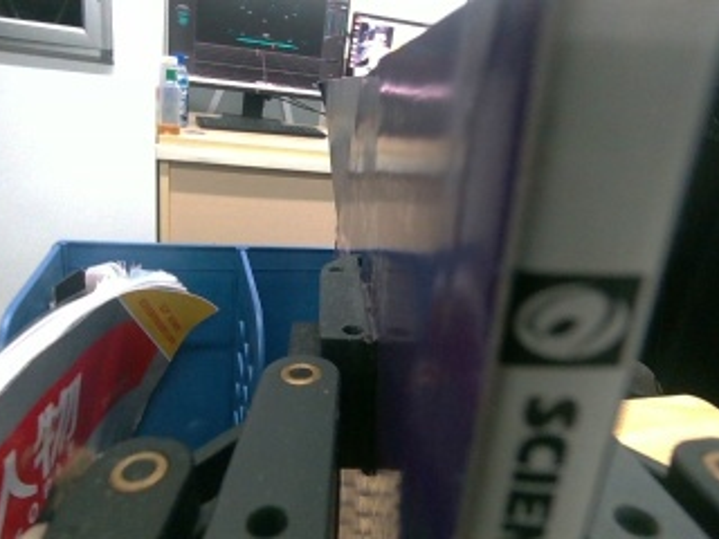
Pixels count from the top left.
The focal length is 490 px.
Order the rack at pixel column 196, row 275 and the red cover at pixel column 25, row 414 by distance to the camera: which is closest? the red cover
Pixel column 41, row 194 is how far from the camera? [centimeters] 127 centimeters
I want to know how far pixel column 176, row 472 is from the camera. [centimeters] 6 centimeters
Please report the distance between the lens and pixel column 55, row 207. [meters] 1.29 meters
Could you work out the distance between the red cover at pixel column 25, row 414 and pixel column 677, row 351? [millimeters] 1894 millimeters
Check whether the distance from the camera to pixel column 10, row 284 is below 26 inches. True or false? false
